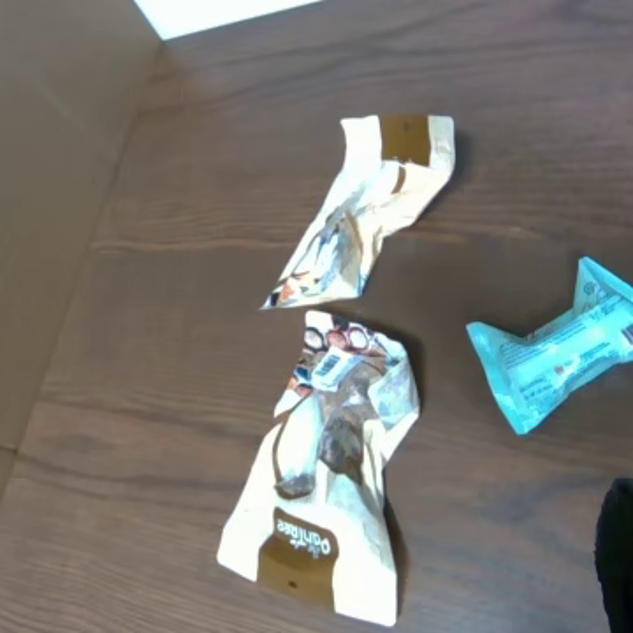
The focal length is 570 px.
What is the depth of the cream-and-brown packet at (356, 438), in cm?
42.1
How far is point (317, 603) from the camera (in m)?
0.41
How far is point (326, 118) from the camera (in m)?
0.62
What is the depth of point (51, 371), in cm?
65.5
